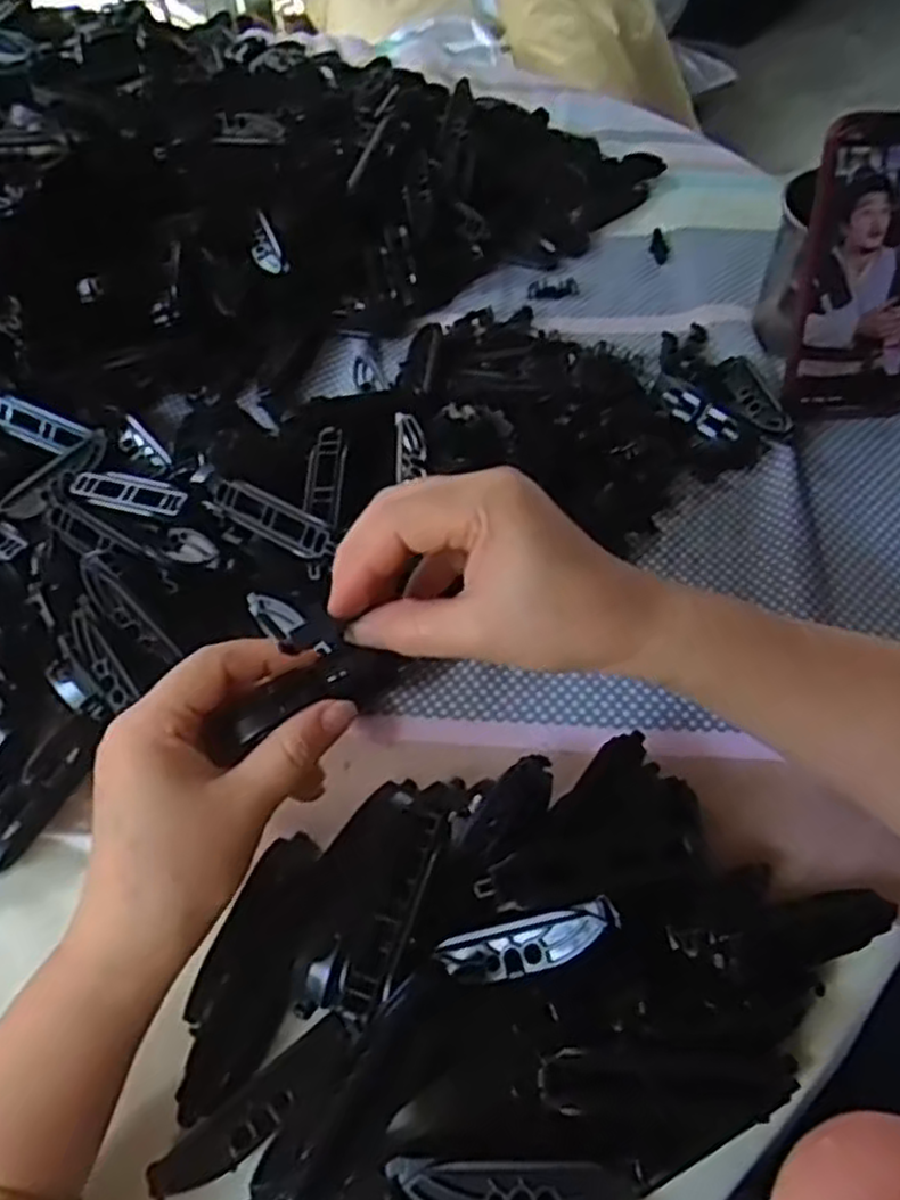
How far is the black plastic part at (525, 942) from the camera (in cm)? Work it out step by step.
Edge pixels: (436, 961), (619, 915)
Real span ≈ 6.6 cm
Span in pixels = √((619 − 436)² + (961 − 915)²) = 189 px
Focal length ≈ 850 px
Distance from the camera = focal length × real span / span in pixels = 850 × 6.6 / 189 = 29.7 cm
